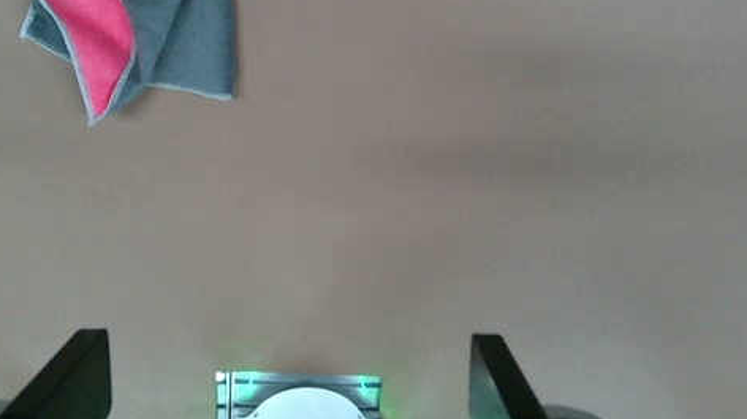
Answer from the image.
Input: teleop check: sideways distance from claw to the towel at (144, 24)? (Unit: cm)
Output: 15.7 cm left
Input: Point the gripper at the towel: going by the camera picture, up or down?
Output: up
